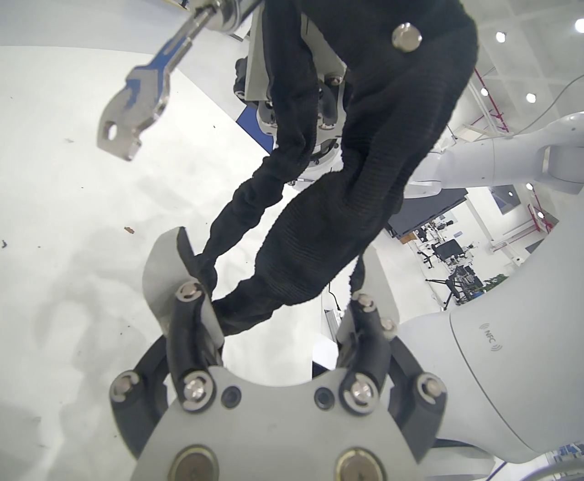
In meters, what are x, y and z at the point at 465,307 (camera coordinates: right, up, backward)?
(0.291, -0.099, -0.327)

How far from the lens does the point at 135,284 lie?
0.680 ft

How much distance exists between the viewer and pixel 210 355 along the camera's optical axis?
7.3cm

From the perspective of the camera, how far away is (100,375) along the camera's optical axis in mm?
152

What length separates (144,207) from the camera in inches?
10.34

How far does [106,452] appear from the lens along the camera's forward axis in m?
0.129

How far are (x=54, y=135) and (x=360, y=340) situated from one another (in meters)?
0.362

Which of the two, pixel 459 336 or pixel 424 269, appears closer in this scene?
pixel 459 336

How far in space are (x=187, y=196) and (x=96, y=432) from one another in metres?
0.280

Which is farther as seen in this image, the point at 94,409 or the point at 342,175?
the point at 94,409

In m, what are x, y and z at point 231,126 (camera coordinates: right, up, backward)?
(-0.133, 0.325, -0.595)

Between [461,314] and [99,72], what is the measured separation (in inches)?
27.88

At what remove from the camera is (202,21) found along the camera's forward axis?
7.7 centimetres

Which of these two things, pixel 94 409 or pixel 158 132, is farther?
pixel 158 132

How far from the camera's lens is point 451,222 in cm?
482.9

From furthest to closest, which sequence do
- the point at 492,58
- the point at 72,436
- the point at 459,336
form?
the point at 492,58
the point at 459,336
the point at 72,436

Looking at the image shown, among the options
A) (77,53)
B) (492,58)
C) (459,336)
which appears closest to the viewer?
(459,336)

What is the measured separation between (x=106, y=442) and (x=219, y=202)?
12.48 inches

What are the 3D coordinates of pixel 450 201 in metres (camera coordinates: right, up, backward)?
(2.995, 0.749, -3.703)

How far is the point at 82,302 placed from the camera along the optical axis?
0.170 metres

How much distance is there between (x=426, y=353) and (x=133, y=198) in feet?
1.475

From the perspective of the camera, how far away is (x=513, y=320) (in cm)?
24.9

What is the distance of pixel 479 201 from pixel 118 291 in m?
6.453
